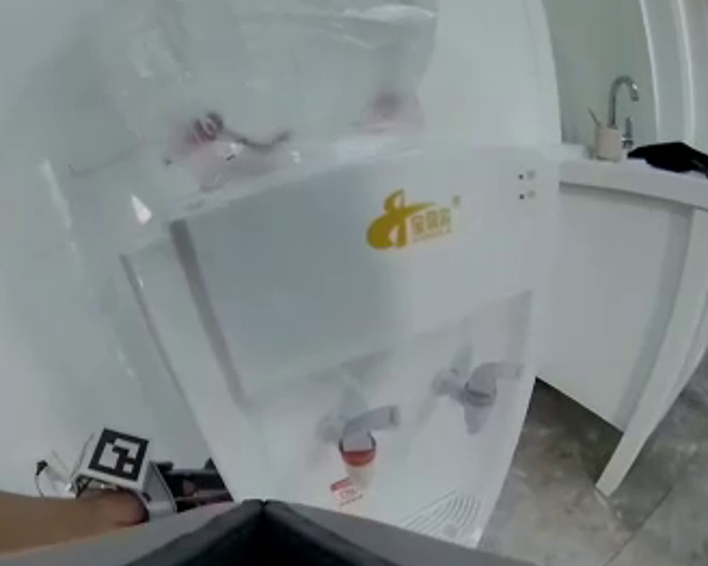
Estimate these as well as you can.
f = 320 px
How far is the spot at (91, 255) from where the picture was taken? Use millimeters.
451 millimeters
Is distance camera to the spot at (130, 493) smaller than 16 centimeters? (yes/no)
no
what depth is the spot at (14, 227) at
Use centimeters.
37.0 centimeters
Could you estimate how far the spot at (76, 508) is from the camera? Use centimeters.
17.4 centimeters
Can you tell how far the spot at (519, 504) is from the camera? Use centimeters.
76.7 centimeters
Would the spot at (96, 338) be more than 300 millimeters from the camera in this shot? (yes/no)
yes
